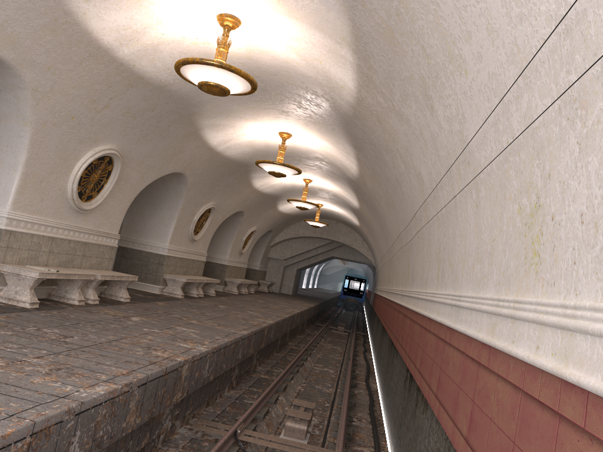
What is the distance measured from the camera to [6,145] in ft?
23.2

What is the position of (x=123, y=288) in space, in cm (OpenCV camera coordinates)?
(-339, 120, 996)

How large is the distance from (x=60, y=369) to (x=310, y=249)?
873 inches

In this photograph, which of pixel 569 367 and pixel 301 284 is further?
pixel 301 284

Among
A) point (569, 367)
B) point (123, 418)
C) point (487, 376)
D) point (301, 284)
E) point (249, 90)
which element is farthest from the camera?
point (301, 284)

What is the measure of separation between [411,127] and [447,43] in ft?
6.48

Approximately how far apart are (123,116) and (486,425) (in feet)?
24.1

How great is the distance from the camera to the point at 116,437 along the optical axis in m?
4.27

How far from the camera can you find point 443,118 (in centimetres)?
400

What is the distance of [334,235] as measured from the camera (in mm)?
25195

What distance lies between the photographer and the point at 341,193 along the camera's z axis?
53.3ft

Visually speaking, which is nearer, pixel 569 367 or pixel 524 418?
pixel 569 367

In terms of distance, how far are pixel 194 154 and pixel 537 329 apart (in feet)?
32.6

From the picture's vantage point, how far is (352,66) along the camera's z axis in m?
5.90

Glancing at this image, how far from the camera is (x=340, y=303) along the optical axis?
5488cm

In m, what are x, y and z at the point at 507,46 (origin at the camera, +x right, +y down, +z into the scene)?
(0.96, -0.84, 2.44)

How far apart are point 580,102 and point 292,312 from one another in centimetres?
1388

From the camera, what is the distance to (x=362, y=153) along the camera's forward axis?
30.4 feet

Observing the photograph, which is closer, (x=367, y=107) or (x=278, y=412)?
(x=367, y=107)

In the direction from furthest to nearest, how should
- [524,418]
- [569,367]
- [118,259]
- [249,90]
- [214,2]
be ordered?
[118,259] > [249,90] > [214,2] > [524,418] > [569,367]

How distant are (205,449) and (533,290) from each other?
485cm

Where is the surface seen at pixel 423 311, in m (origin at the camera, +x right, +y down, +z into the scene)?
(1.33, 0.93, 5.69)

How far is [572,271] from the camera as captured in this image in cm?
183
